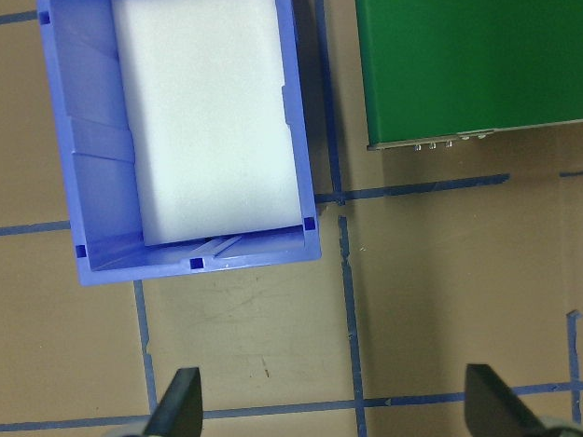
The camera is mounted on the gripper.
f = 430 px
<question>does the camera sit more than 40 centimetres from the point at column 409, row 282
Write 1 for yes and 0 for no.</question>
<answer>1</answer>
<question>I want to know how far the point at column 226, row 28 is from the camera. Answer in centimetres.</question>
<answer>44.4 centimetres.</answer>
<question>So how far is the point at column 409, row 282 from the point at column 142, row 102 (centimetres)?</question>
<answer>34.8 centimetres.</answer>
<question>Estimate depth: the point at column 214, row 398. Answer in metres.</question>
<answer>0.509 metres.</answer>
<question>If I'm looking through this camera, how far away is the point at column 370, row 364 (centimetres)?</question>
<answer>49.0 centimetres.</answer>
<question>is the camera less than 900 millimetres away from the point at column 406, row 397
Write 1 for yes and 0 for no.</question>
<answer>1</answer>
